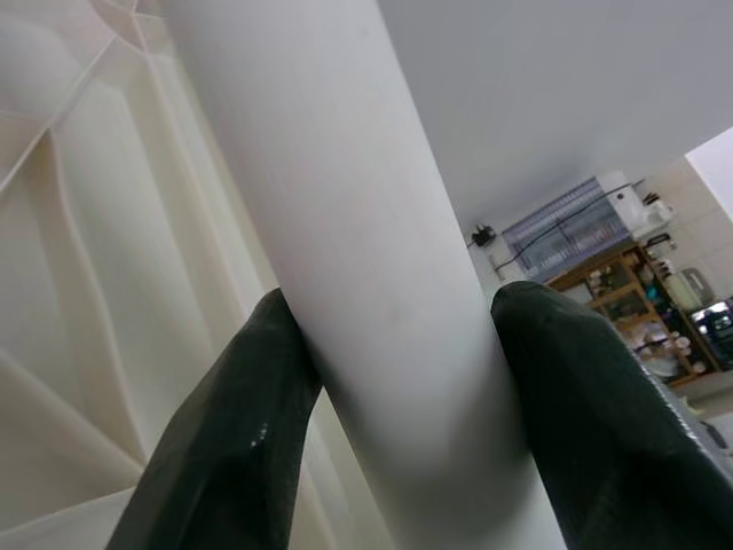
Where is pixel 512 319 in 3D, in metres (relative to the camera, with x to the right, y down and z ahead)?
(0.024, 0.008, 0.078)

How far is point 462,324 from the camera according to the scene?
73mm

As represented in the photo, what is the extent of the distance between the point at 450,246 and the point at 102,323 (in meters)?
0.184

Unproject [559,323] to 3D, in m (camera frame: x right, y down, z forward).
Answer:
(0.028, 0.007, 0.069)

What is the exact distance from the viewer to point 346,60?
69 mm

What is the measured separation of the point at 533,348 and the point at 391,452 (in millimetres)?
28

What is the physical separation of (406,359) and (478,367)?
1.2 cm

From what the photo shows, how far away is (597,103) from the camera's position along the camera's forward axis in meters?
0.824

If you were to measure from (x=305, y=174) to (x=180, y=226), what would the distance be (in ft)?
0.736

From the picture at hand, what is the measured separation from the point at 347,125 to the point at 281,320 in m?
0.033

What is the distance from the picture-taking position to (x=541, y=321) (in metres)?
0.071

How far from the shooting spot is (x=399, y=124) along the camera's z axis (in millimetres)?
72

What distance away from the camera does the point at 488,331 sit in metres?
0.077

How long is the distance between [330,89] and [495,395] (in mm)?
54

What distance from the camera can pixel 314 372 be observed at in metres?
0.081

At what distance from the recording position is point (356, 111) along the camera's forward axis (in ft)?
0.227

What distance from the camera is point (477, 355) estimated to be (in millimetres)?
74

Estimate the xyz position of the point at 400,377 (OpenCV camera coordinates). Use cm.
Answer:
(0.5, 1.6, 7.2)
